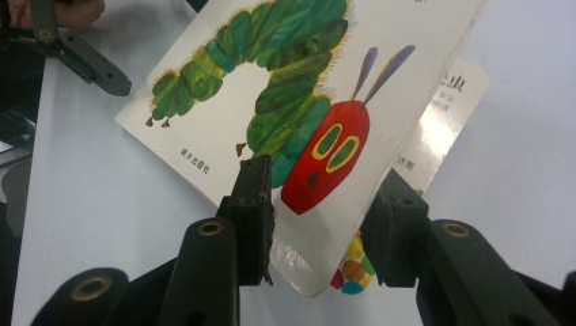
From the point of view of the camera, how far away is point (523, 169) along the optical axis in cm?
14.6

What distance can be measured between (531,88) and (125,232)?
243mm

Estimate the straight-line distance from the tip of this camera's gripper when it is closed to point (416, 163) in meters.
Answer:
0.057

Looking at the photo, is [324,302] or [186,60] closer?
[324,302]

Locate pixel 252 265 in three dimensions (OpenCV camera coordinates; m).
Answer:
(-0.009, 0.026, 0.073)

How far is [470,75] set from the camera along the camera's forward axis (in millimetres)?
155

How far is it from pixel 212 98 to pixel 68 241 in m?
0.116

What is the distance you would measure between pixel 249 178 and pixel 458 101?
0.125 meters

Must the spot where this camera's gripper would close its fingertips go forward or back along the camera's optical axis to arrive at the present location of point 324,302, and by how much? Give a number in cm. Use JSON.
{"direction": "forward", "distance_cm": 1.9}

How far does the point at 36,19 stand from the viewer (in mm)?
159

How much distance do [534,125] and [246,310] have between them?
6.89 inches

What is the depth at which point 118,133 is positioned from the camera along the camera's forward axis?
0.201 metres

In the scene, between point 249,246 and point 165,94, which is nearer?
point 249,246

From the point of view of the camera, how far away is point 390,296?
128mm

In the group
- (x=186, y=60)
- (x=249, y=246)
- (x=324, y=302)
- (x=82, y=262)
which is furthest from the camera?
(x=186, y=60)

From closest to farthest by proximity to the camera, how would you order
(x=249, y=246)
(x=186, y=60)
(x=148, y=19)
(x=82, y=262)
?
(x=249, y=246) → (x=82, y=262) → (x=186, y=60) → (x=148, y=19)

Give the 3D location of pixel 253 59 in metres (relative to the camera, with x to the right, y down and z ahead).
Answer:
(-0.020, -0.059, 0.169)

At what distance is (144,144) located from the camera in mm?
192

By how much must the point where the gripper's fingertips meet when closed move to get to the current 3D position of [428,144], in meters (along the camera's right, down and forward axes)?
(0.060, -0.015, 0.031)

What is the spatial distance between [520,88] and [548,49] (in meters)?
0.037

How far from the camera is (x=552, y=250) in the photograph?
0.127 m

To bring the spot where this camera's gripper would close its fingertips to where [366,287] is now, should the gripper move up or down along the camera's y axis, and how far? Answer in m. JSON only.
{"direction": "down", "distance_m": 0.049}

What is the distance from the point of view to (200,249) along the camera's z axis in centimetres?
6.2

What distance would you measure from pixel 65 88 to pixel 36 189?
0.090 meters

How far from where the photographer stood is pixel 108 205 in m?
0.174

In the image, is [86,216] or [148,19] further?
[148,19]

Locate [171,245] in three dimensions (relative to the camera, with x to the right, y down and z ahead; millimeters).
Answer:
(-61, 44, 156)
